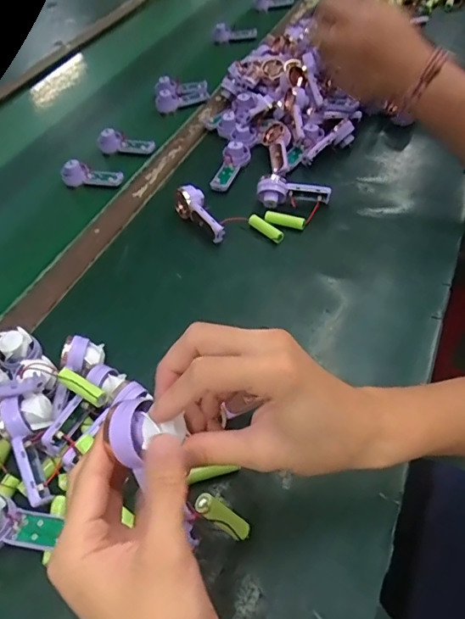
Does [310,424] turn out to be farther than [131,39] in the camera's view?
No

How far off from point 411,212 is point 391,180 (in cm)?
5.8

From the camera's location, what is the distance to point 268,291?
51.9cm

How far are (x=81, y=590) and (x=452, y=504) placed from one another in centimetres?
42.7

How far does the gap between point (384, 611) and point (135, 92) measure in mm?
1024

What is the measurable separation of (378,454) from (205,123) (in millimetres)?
614

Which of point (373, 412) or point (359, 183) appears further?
point (359, 183)

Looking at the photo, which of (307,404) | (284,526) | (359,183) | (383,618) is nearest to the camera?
(307,404)

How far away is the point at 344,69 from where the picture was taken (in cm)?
54.8

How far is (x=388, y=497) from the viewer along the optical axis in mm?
376

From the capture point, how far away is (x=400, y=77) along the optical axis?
0.512m

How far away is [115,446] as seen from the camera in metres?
0.267

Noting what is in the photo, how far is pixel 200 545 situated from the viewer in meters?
0.358

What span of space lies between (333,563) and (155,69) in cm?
102.4

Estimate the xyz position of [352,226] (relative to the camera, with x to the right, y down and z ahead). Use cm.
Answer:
(15.3, -10.5, 60.2)

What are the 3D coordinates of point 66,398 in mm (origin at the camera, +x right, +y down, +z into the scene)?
(-149, 79, 424)

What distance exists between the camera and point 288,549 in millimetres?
356

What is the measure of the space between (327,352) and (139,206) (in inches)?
12.92

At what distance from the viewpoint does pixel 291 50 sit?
780 mm

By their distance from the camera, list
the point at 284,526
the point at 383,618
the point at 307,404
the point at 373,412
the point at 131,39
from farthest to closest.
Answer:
the point at 131,39 → the point at 383,618 → the point at 284,526 → the point at 373,412 → the point at 307,404

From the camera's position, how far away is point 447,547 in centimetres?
49.3

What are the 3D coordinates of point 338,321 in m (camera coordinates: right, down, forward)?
(0.110, 0.013, 0.493)

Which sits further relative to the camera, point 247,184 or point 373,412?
point 247,184
